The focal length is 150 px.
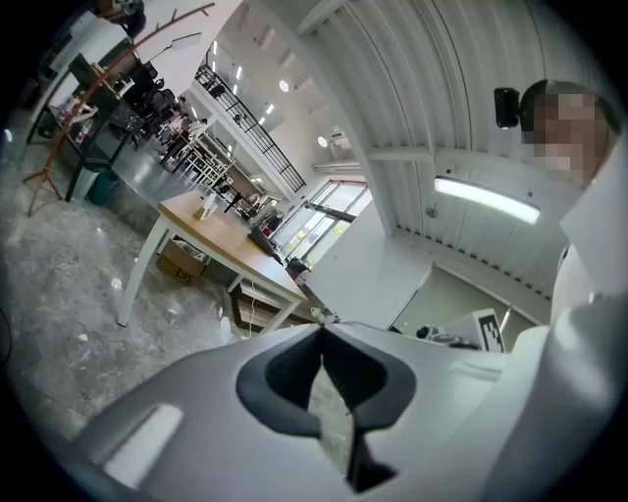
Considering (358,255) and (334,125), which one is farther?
(334,125)

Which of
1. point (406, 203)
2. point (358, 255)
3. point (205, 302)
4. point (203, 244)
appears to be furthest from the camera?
point (358, 255)

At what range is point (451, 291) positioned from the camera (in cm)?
210.0

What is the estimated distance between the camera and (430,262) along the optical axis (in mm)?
2495

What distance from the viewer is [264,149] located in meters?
5.21

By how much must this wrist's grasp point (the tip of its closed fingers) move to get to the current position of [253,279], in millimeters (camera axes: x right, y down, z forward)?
(-354, 101, 651)

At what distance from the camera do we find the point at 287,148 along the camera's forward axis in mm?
5530

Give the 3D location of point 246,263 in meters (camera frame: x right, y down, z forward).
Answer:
(-0.362, 0.060, 0.717)

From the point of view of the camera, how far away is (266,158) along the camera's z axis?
5.37m

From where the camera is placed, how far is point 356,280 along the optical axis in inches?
126.76

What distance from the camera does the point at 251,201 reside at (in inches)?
87.83

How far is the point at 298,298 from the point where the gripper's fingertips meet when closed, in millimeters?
946

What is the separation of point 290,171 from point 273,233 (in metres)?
2.97

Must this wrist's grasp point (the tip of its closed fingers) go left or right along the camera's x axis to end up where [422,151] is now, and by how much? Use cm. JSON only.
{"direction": "right", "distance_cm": 122.8}

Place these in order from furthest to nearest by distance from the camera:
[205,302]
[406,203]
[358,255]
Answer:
[358,255] → [406,203] → [205,302]

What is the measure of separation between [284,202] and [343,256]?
4.34m

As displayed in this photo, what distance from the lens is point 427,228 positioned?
2473 millimetres

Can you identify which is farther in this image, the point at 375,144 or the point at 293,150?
the point at 293,150

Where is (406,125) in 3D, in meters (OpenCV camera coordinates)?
(1.036, -1.474, 1.247)

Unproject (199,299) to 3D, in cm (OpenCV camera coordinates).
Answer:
(-107.9, 44.1, 111.6)

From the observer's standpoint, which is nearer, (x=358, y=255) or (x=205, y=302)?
(x=205, y=302)

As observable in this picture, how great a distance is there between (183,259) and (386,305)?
3096 mm

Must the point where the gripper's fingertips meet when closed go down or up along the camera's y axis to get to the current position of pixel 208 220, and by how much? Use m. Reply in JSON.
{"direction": "up", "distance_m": 0.235}

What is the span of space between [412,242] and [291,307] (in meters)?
2.97

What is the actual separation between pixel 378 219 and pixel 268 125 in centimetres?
564.6

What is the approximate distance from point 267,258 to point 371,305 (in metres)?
2.40

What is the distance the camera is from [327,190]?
251.29 inches
